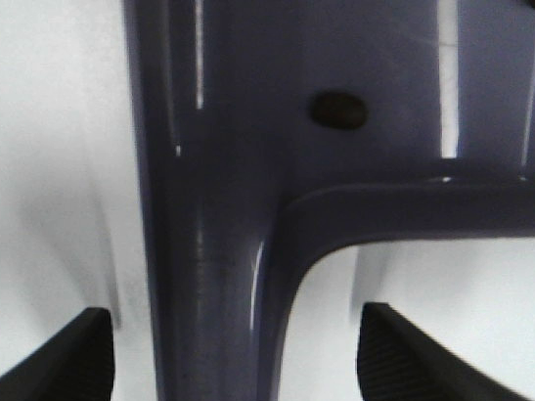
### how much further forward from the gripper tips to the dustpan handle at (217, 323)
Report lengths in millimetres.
13 mm.

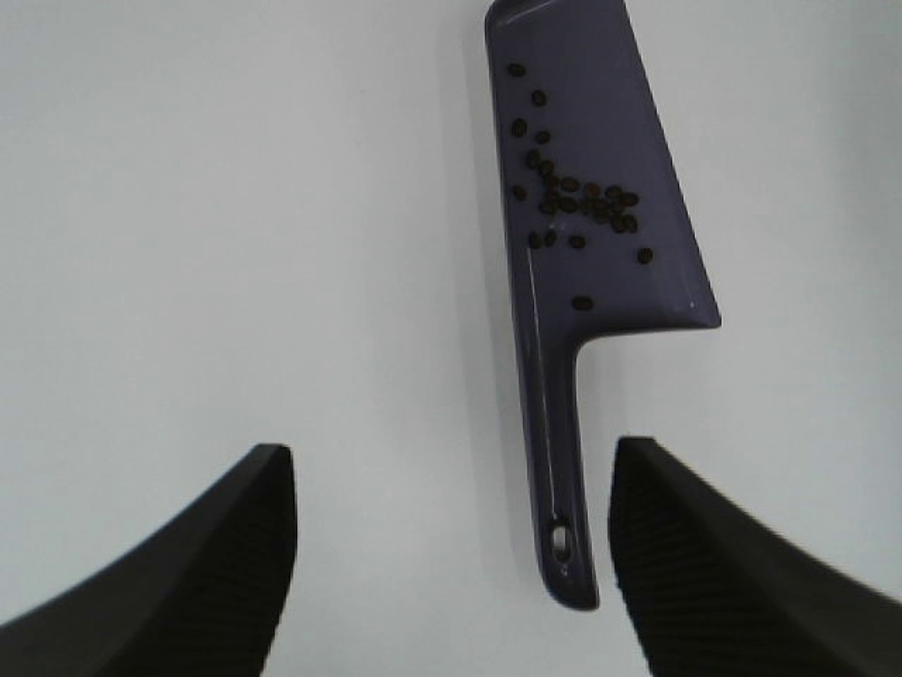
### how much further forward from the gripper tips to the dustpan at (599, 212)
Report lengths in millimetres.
273 mm.

